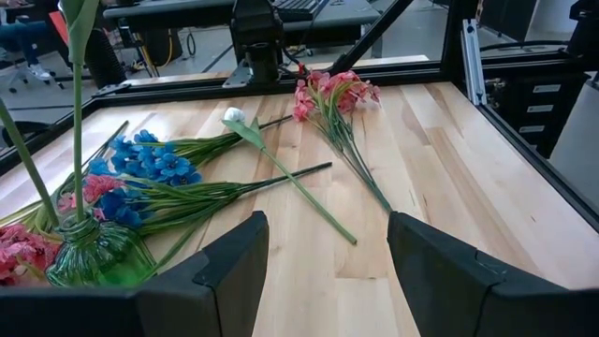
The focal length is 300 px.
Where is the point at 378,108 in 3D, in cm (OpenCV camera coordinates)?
(12.8, -10.6, 50.7)

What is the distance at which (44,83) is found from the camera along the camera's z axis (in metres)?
3.75

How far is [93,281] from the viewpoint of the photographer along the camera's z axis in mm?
236

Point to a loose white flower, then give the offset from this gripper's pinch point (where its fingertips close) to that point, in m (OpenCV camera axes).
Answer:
(237,116), offset (-0.111, -0.104, 0.362)

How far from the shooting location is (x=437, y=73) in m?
0.56

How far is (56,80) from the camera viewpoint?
3607 mm

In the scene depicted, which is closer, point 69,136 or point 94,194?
point 94,194

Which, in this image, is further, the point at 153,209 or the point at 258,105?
the point at 258,105

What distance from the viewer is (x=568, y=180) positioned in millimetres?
317

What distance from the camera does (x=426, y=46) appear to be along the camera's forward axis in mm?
3314

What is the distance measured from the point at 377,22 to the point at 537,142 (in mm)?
412

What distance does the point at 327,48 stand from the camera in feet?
2.87

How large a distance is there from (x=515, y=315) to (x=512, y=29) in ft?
14.07

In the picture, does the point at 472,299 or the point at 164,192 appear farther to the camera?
the point at 164,192

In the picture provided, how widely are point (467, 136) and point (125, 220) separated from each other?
0.42 meters

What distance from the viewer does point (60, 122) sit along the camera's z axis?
554 mm

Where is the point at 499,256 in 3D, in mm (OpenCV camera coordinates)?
(166, 72, 253)

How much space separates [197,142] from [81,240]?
0.673ft
